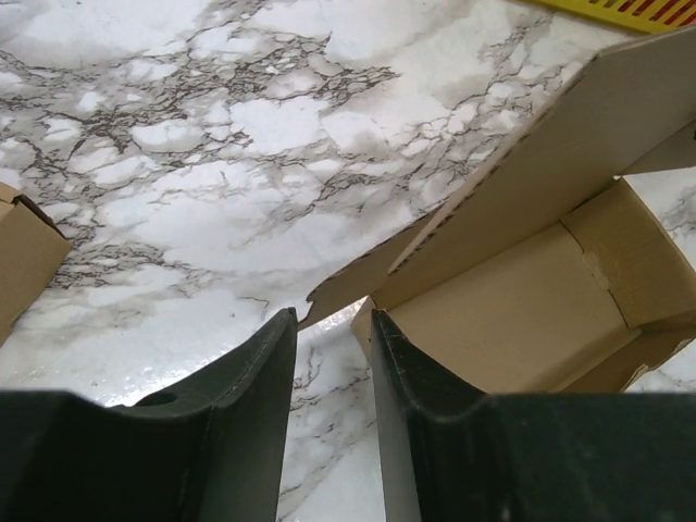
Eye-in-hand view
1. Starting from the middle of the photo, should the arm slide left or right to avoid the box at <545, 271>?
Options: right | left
left
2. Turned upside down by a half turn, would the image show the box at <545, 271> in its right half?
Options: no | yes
no
